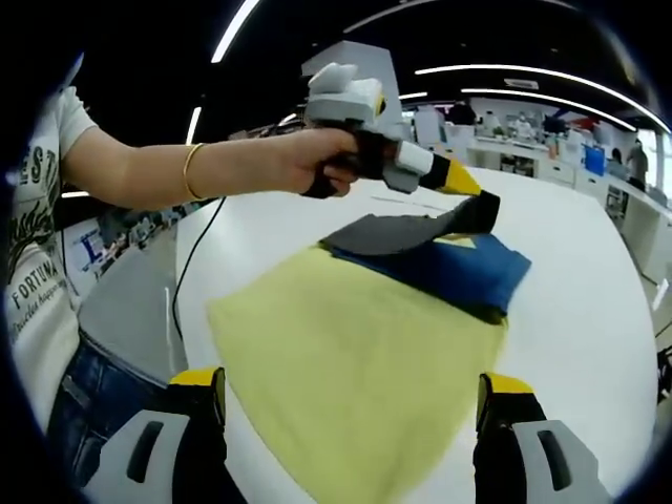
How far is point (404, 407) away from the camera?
0.505 feet

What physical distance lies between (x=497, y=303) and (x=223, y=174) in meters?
0.304

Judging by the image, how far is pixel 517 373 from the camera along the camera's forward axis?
14.4 centimetres

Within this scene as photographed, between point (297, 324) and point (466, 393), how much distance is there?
0.200 meters

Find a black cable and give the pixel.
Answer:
(187, 263)

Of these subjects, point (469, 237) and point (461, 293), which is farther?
point (469, 237)

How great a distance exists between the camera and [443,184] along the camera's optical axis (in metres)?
0.177

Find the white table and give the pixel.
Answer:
(588,273)

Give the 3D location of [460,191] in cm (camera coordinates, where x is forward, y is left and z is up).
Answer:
(17.9, -10.6, 7.3)

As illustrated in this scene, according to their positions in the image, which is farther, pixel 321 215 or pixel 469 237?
pixel 321 215

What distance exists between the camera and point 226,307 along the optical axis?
1.039 feet

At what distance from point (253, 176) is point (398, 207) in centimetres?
42.4

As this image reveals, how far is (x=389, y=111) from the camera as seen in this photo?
2652 millimetres

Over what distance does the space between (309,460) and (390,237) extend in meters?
0.352

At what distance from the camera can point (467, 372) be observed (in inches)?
6.48

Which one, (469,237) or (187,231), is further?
(187,231)

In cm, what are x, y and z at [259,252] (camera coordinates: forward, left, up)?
(46.2, 19.0, 3.8)

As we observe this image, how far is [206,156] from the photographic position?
15.3cm

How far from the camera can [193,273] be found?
0.457m
